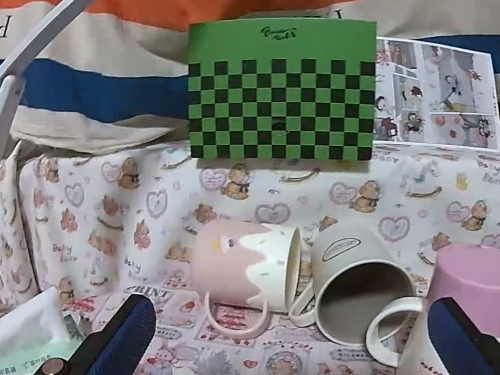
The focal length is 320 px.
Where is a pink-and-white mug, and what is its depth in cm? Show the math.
Pixel: (242, 262)
Edges: (236, 339), (250, 222)
Size in pixels = √((250 - 236)² + (339 - 222)²) = 118 px
Physical size ≈ 10.4 cm
Distance from the camera = focal length · physical size / size in pixels = 320 · 10.4 / 118 = 28.2 cm
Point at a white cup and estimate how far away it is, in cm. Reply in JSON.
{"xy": [356, 276], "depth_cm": 31.3}
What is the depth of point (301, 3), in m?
0.350
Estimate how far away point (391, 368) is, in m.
0.221
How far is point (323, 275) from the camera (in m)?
0.252
